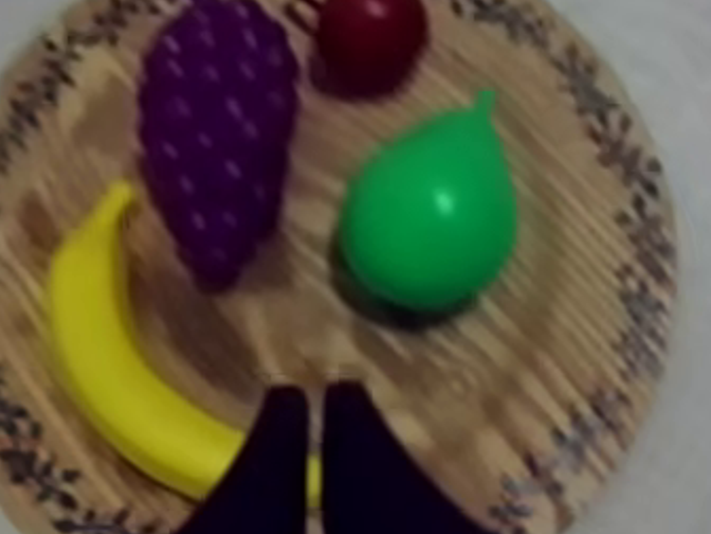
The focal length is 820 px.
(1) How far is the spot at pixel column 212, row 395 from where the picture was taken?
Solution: 33.0cm
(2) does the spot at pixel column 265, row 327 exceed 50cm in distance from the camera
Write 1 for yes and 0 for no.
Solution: 0
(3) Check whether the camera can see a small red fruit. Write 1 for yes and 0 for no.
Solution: 1
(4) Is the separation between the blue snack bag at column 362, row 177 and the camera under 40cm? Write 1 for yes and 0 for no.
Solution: No blue snack bag visible
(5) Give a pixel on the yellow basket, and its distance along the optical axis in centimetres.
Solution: Not in frame
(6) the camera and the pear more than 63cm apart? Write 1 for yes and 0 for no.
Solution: 0
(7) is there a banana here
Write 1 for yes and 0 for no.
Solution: 1
